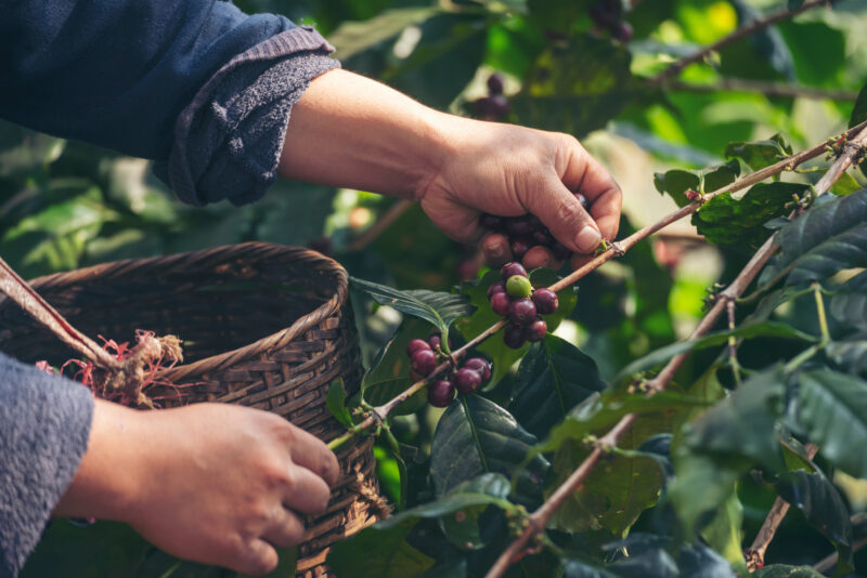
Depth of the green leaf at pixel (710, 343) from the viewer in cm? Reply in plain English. In camera coordinates, the green leaf at pixel (710, 343) has a depth of 73.3cm.
